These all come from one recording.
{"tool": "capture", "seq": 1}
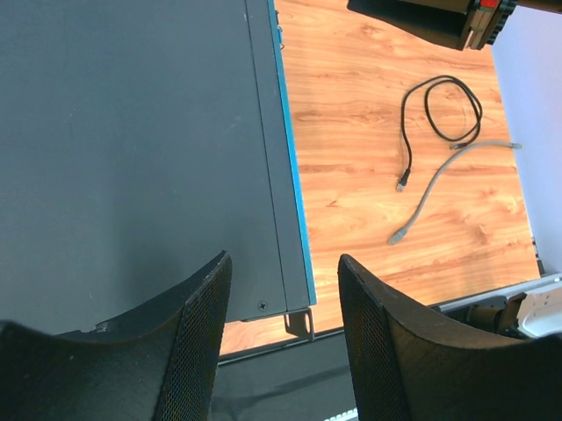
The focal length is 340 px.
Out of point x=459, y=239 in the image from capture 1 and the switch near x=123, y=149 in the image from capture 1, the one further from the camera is point x=459, y=239 in the image from capture 1.
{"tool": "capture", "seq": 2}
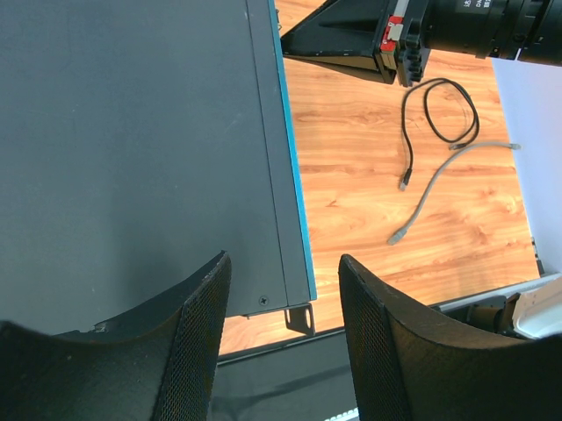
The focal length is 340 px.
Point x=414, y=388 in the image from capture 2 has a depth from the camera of 6.4cm.
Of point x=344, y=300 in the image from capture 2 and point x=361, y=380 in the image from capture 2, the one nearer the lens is point x=361, y=380 in the image from capture 2.
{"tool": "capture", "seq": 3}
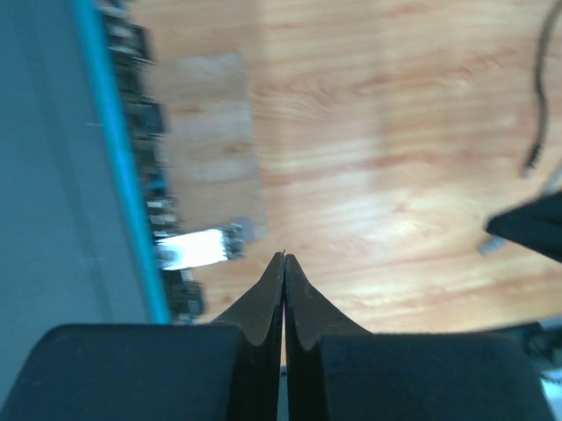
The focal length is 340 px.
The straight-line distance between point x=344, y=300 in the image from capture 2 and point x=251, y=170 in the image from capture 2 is 10.2cm.
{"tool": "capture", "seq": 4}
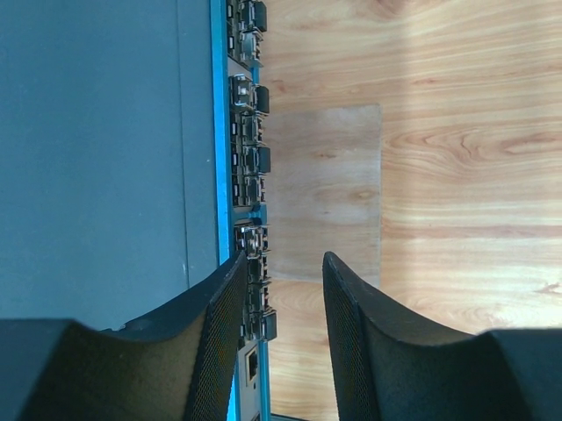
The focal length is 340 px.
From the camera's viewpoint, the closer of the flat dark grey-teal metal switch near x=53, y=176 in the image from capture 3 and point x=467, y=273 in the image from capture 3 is the flat dark grey-teal metal switch near x=53, y=176 in the image from capture 3.
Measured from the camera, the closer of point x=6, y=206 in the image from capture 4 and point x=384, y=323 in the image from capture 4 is point x=384, y=323 in the image from capture 4.
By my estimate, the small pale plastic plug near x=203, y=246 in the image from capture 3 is 13.3cm from the camera.
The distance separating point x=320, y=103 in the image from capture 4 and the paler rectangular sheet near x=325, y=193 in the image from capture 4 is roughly 11.8cm.
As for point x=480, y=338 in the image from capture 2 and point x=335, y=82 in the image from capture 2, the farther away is point x=335, y=82 in the image from capture 2.
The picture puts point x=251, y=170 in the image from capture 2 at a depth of 20.5cm.
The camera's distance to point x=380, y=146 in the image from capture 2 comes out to 65.6cm.
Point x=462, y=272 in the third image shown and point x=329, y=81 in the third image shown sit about 32.0cm from each other.
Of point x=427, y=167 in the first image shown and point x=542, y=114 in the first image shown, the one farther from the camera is point x=542, y=114 in the first image shown.
